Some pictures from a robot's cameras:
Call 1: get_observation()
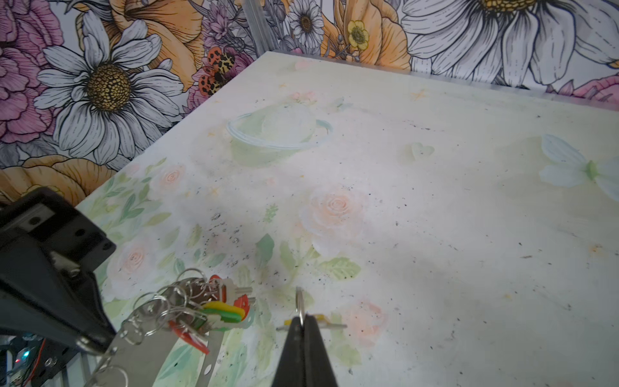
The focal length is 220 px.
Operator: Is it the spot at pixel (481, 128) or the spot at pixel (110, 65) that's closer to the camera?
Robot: The spot at pixel (481, 128).
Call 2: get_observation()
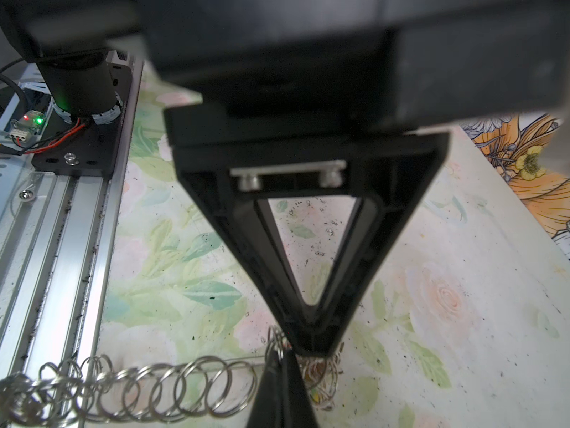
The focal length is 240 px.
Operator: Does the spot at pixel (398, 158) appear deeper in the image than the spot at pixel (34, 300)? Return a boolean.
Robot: False
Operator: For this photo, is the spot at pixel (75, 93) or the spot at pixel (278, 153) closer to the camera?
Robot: The spot at pixel (278, 153).
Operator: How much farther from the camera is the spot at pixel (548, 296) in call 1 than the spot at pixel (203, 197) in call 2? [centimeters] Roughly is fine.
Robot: 15cm.
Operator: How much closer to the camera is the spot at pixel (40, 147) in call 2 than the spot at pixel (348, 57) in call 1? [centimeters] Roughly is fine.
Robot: 33cm.
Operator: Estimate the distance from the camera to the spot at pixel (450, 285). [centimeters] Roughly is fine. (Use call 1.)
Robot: 24cm.
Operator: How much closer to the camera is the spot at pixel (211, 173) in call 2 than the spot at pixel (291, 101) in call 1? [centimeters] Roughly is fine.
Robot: 46cm.
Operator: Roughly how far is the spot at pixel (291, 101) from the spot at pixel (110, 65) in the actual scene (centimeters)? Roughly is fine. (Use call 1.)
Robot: 43cm.
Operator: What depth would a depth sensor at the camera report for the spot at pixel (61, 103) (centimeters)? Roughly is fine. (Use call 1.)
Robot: 48cm.
